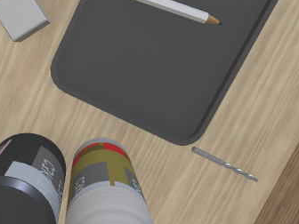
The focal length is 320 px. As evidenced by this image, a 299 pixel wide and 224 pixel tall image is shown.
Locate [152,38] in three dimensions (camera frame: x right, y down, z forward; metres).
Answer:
(0.002, -0.068, 0.295)

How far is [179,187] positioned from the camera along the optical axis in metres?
0.34

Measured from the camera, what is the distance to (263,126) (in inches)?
13.32

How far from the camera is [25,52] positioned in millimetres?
278

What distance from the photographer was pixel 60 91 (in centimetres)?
29.2

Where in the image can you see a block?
[20,13]

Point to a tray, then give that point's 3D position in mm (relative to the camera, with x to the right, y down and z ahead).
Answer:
(161, 47), at (10, -60, 299)

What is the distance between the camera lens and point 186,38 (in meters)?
0.30

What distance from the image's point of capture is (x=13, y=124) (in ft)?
0.95

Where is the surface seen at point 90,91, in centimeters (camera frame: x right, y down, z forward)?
(-5.6, -2.0, 29.4)

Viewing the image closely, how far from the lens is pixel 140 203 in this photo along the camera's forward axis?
0.654 feet

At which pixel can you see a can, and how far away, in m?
[8, 208], 0.193 m

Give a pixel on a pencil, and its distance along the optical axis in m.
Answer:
[171,5], 0.284 m

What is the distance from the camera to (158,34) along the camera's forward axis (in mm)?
296
